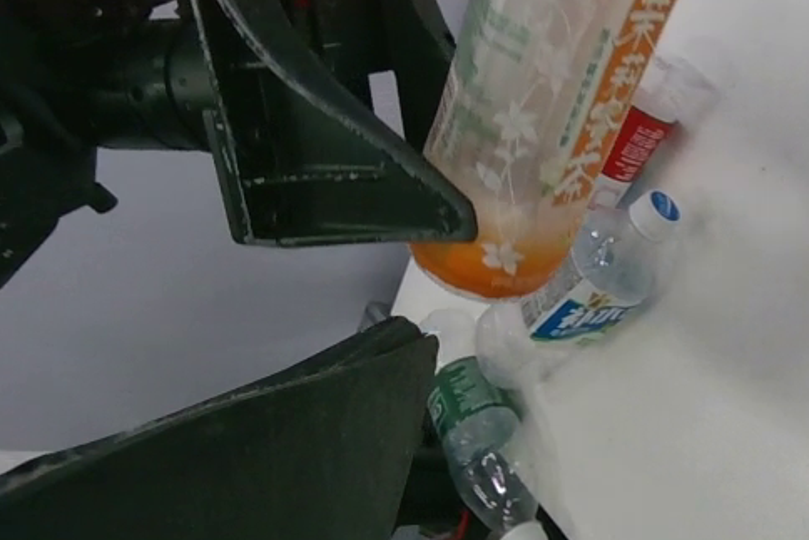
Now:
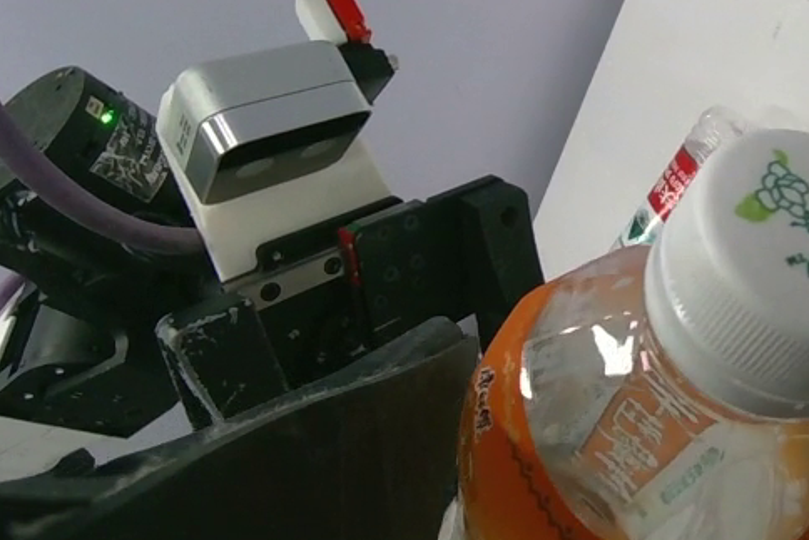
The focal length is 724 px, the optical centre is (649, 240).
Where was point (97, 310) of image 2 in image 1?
moved
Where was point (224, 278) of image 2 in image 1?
moved
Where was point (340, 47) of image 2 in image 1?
moved
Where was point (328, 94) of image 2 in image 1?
moved
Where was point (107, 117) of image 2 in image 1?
moved
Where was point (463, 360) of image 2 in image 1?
on the gripper
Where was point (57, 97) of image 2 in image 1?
moved
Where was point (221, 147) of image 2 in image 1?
moved
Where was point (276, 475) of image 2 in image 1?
on the gripper
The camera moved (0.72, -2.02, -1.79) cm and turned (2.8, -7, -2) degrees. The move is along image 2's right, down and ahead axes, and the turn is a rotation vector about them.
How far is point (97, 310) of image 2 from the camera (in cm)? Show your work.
Match in image 1: it moved, so can't triangulate
Estimated depth ≈ 25.9 cm
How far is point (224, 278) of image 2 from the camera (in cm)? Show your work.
Match in image 1: it moved, so can't triangulate
Estimated depth ≈ 20.7 cm
